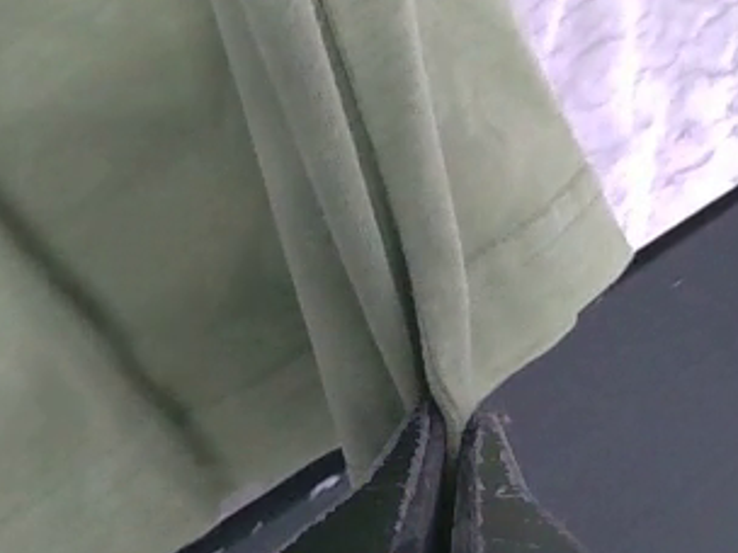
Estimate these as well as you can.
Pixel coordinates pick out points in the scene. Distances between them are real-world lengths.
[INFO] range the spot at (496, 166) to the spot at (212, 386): 6.6 centimetres
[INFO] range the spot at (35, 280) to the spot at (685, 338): 15.6 centimetres
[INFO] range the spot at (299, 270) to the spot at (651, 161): 10.5 centimetres
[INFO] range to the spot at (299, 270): 16.6 centimetres
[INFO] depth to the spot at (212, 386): 18.0 centimetres
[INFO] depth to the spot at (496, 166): 17.6 centimetres
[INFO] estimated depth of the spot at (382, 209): 15.9 centimetres
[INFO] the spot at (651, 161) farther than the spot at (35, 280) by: 6.4 centimetres
